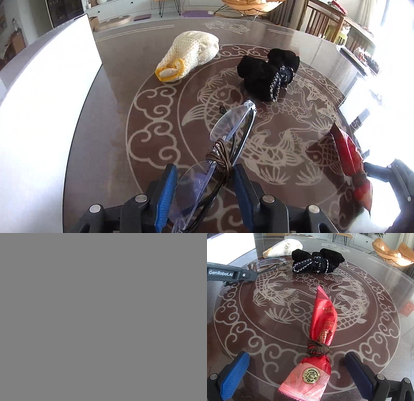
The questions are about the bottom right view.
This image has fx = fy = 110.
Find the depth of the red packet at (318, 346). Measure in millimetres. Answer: 96 millimetres.
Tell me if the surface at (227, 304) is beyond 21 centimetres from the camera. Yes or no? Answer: No.
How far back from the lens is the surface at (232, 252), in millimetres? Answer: 233 millimetres.
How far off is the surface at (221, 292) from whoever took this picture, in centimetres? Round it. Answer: 16 centimetres.
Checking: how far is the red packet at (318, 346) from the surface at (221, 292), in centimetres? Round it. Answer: 20 centimetres.
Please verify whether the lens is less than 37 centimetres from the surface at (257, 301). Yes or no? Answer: Yes.
